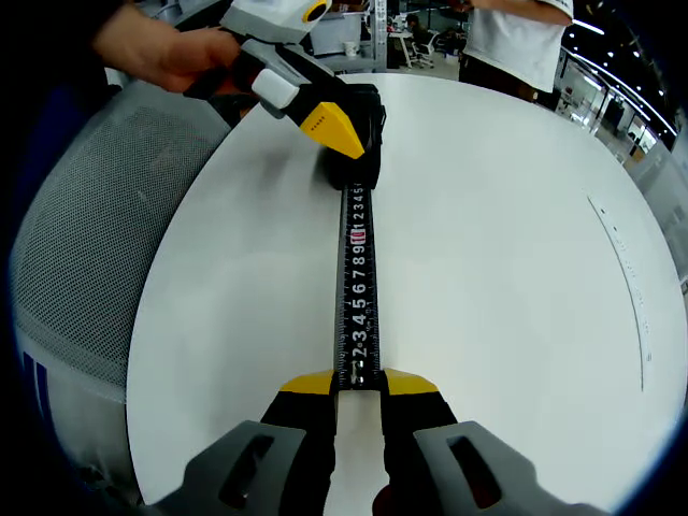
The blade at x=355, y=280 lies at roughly 14.4 cm from the camera.
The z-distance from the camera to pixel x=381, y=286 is 15.6 cm.
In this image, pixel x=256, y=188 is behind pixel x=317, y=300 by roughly 6.2 cm.
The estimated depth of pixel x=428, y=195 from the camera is 19.7 cm.
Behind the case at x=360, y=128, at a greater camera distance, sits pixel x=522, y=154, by 8.4 cm.
